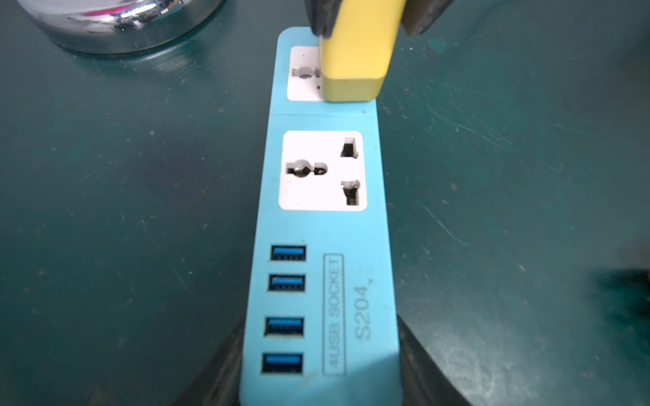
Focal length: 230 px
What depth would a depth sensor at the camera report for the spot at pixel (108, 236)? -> 10.9 cm
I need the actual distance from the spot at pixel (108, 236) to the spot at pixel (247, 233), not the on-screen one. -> 6.6 cm
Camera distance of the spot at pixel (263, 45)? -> 15.4 cm
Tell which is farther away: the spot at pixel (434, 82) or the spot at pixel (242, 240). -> The spot at pixel (434, 82)
